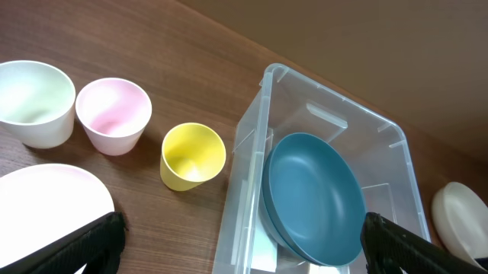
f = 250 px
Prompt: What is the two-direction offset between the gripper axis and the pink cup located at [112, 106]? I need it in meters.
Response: To center the pink cup located at [112, 106] on the tool axis, the gripper moves 0.172 m to the left and 0.032 m down.

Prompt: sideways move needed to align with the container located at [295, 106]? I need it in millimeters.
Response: For the fingers to line up with the container located at [295, 106], the hand should shift 81 mm to the right.

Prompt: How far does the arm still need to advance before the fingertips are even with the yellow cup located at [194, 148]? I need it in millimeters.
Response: The approach depth from the fingertips to the yellow cup located at [194, 148] is about 234 mm.

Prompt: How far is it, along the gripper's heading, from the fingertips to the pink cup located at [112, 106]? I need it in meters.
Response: Projected onto the approach axis, the distance from the fingertips to the pink cup located at [112, 106] comes to 0.235 m.

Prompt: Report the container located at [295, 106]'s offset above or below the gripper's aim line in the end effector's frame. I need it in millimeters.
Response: The TCP, moving up or down in the gripper frame to center on the container located at [295, 106], needs to go 58 mm down.

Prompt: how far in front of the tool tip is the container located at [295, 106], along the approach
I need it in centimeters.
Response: In the pointing direction, the distance still to close between the jaws and the container located at [295, 106] is 31.0 cm.

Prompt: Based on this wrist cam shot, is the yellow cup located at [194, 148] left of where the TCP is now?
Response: Yes

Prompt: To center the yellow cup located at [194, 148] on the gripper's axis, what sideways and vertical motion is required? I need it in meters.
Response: To line the gripper up with the yellow cup located at [194, 148] in its own frame, it should move 0.071 m to the left and 0.094 m down.

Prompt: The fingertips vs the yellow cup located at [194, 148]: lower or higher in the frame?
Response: The fingertips are lower in the frame.

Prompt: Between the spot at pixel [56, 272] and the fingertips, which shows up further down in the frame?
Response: The spot at pixel [56, 272] is further down in the frame.

